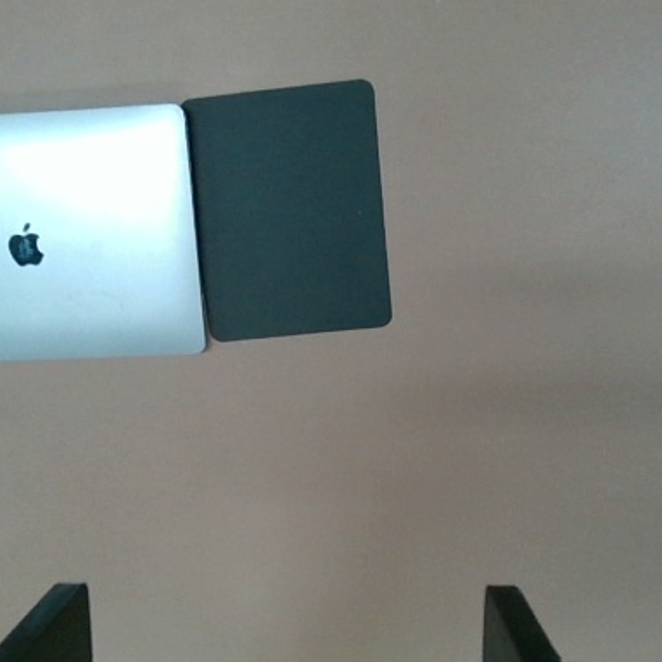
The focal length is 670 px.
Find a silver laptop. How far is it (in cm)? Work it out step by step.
Location: (21, 237)
Endpoints: (12, 115), (27, 358)
Size in the image = sqrt((27 - 12)**2 + (358 - 115)**2) = 243 px
Actual size ~ 20.9 cm
Depth = focal length * actual size / size in the image = 670 * 20.9 / 243 = 57.6 cm
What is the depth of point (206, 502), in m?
0.644
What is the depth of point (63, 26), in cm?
54.4
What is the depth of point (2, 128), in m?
0.557
